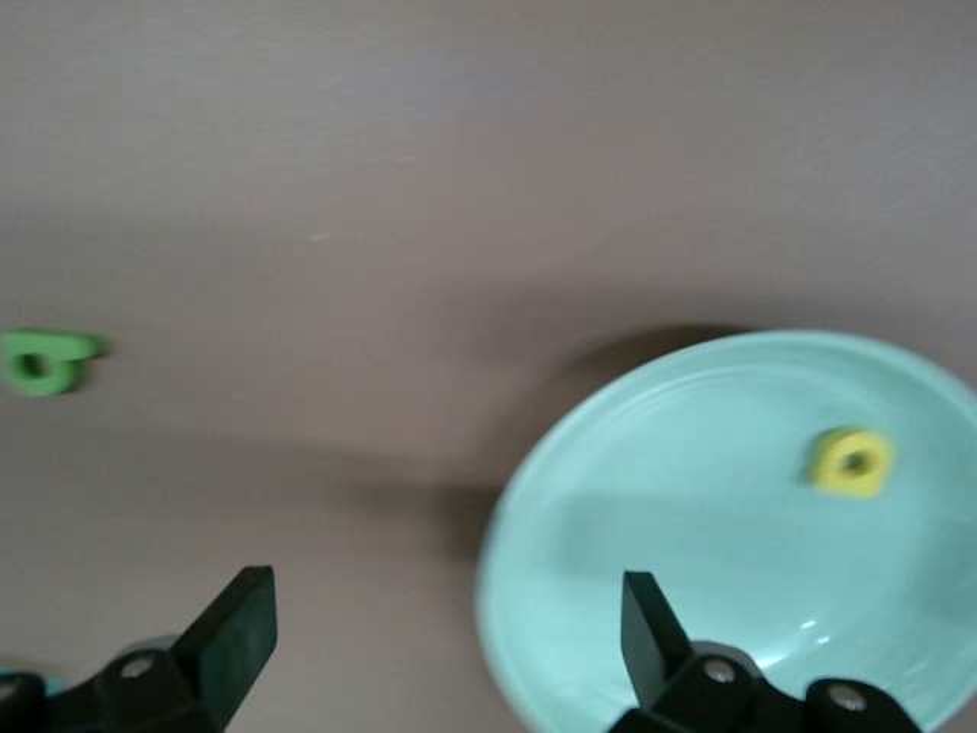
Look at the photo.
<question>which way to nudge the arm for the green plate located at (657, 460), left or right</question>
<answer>Right.</answer>
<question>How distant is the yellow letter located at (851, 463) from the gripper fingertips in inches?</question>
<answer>Approximately 6.3 inches.</answer>
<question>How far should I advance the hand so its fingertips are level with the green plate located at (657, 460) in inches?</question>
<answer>Approximately 2.5 inches.</answer>
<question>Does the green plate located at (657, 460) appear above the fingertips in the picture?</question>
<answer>Yes.</answer>
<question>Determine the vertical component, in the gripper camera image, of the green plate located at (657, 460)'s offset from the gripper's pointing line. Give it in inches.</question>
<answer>Up 0.7 inches.</answer>
